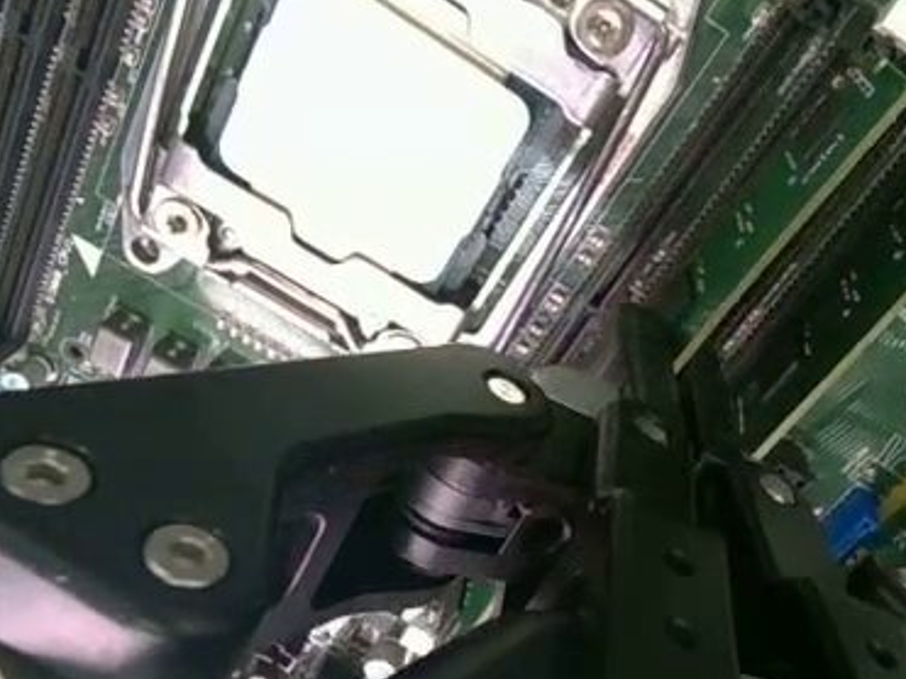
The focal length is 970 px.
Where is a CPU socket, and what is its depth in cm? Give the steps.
Pixel: (401, 79)
Edges: (161, 19), (618, 178)
Size in pixels = √((618 - 161)² + (178 - 19)²) = 484 px
True size ≈ 7.9 cm
Depth = focal length · true size / size in pixels = 970 · 7.9 / 484 = 15.8 cm
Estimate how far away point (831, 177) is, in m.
0.146
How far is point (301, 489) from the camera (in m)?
0.092
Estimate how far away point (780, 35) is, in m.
0.149
